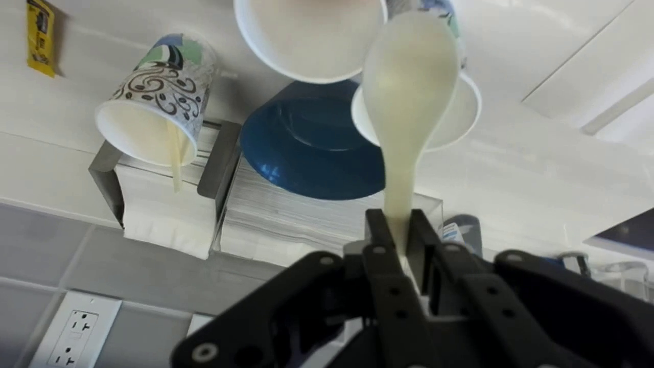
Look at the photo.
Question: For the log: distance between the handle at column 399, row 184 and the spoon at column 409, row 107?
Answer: Roughly 0.033 m.

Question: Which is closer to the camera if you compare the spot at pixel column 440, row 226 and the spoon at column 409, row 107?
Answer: The spoon at column 409, row 107 is in front.

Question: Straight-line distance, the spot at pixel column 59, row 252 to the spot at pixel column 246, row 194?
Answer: That's roughly 0.268 m.

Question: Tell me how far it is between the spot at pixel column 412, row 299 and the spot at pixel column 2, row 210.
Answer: Somewhere around 0.624 m.

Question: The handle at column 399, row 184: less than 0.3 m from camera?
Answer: yes

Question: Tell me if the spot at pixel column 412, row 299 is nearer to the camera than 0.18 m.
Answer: yes

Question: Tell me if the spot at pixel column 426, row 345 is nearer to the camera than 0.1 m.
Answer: yes

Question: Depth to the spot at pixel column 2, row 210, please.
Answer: Estimated at 0.510 m.

